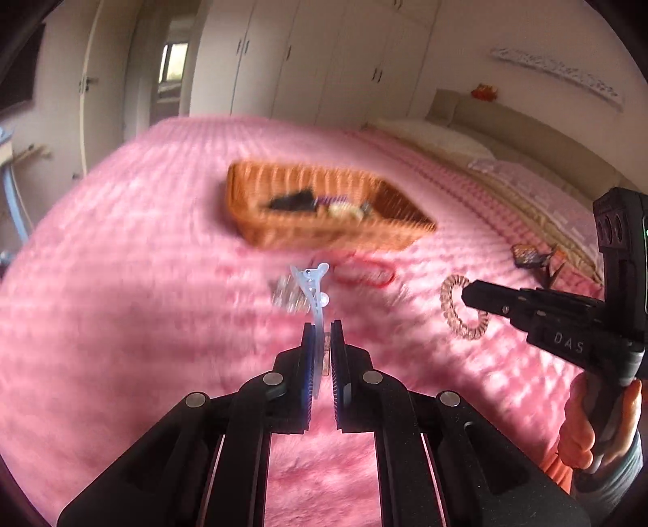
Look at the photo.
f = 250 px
[request] Need depth of point (504, 244) from the camera. Reply in plain English.
[reply] Estimated at 0.573 m.
[request] Give a pixel on the wicker basket, and its distance along the optical axis in m.
[reply] (324, 235), 0.297 m
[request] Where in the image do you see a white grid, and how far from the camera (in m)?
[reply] No white grid in view, so I can't say.
